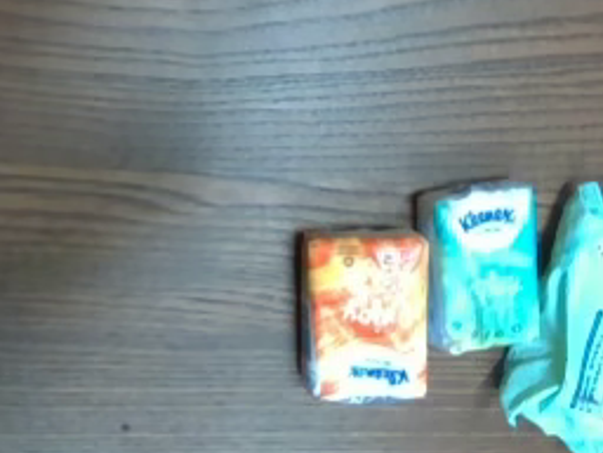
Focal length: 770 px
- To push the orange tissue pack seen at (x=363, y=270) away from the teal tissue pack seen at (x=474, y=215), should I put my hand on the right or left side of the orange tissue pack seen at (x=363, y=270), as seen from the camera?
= right
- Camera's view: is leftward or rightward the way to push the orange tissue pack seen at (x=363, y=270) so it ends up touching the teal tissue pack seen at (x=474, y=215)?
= rightward
